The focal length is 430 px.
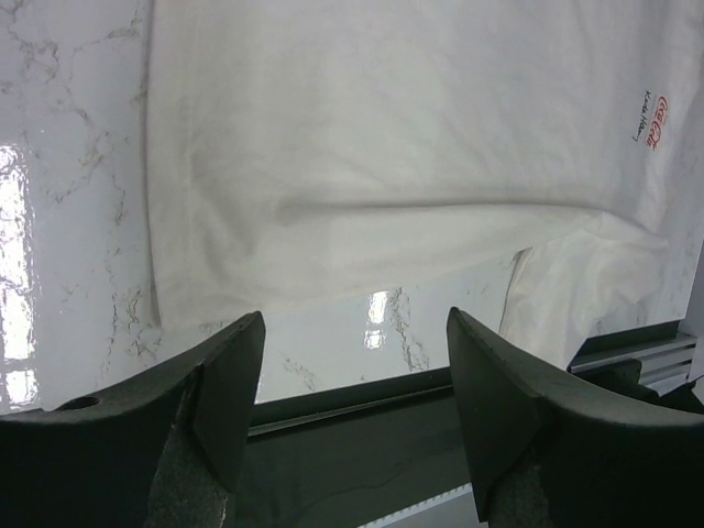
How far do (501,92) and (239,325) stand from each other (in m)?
0.365

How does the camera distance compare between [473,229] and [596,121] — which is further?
[596,121]

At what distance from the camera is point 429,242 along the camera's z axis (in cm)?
38.6

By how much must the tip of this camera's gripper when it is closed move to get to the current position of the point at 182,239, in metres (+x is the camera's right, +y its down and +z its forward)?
(-0.113, -0.036, 0.129)

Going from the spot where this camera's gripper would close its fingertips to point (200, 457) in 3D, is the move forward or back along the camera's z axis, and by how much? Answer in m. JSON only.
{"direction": "back", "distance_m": 0.061}

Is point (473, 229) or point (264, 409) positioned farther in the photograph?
point (473, 229)

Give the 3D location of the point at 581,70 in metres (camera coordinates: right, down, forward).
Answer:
(0.235, -0.206, 0.450)

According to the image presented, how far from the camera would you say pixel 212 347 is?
4.23 inches

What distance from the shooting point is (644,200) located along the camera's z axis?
0.568 meters

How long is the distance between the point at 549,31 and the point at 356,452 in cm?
44.0

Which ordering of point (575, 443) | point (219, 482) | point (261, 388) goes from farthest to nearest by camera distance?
point (261, 388) → point (219, 482) → point (575, 443)

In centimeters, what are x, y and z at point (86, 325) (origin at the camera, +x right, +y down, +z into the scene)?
(-16.6, 3.6, 26.0)

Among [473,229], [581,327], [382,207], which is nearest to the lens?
[382,207]

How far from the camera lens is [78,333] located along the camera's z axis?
0.259 meters

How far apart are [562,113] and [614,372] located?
37.3 centimetres

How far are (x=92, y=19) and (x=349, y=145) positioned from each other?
0.567ft

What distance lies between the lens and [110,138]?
9.72 inches

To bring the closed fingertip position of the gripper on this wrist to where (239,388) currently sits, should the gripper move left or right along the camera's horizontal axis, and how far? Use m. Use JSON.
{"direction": "left", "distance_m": 0.030}

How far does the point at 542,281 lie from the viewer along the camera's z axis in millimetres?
488

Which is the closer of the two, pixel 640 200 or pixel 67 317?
pixel 67 317

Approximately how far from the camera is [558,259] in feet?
1.624

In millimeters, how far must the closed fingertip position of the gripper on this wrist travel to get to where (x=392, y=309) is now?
236

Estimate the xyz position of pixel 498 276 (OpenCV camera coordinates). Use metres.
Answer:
(0.146, 0.011, 0.448)

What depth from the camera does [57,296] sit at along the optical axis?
24.9 centimetres

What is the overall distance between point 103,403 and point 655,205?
27.29 inches

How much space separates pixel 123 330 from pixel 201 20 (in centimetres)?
19.8

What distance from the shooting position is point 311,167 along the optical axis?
31.5 cm
